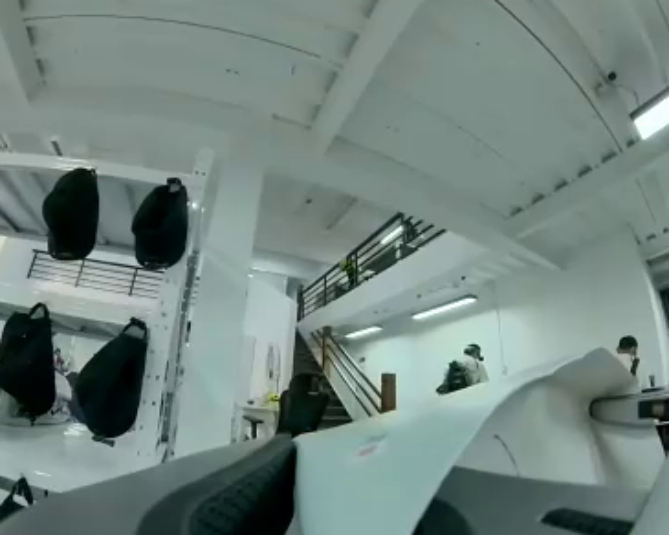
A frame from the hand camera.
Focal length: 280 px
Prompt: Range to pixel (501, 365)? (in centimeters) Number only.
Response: 336.2

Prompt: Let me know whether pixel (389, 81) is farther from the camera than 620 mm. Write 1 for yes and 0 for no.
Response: 1

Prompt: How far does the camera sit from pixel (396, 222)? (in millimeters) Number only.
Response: 4593

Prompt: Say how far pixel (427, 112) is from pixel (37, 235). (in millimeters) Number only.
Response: 2273

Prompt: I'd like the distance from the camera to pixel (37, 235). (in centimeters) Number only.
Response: 90.8

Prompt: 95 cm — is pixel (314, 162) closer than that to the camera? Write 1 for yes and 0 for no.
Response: 0

